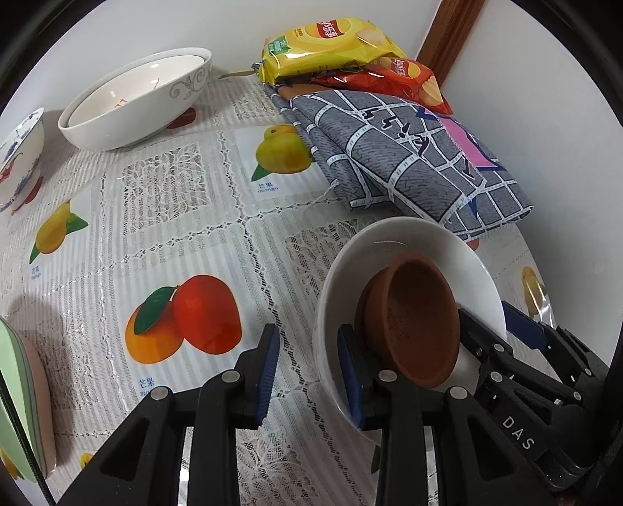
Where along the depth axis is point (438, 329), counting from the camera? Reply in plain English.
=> Roughly 12.5 centimetres.
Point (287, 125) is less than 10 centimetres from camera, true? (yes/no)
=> No
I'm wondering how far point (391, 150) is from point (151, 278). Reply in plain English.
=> Somewhere around 18.8 centimetres.
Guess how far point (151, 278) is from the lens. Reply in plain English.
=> Its depth is about 14.2 centimetres.
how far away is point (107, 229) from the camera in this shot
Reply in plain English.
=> 14.7 centimetres.
